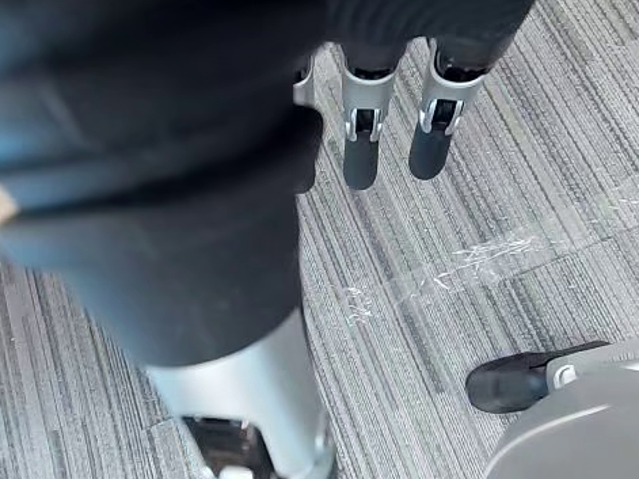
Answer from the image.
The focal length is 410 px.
Taking the spot at pixel 208,459 as the closer one, how much farther is the spot at pixel 376,76?
(1) 3.3 in (2) 4.7 in (3) 2.4 in

1

Work out how far the spot at pixel 632,221 is from the camera's viewpoint.
(1) 175.9 in (2) 20.2 in (3) 41.6 in (4) 85.5 in

2

How far into the scene is the spot at pixel 619,333, counting from the camera?
(1) 10.9 in (2) 61.5 in (3) 34.6 in (4) 19.4 in

4

